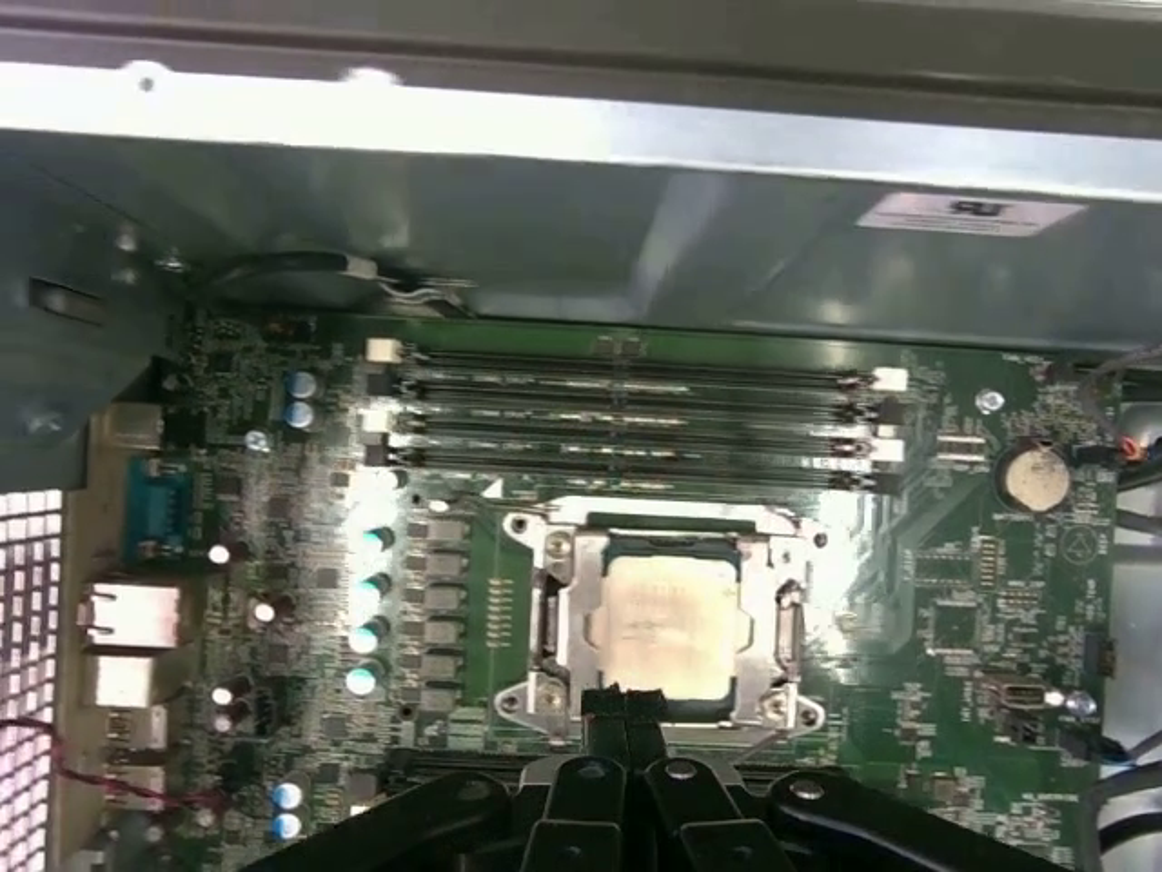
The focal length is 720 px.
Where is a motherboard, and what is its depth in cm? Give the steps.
Position in the image: (418, 531)
Edge pixels: (95, 591), (1108, 591)
Span in the image = 1108 - 95 = 1013 px
Actual span ≈ 30.4 cm
Distance = focal length · actual span / span in the image = 720 · 30.4 / 1013 = 21.6 cm
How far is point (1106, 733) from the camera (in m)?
0.242
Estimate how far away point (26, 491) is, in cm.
17.2
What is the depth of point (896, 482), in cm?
21.4
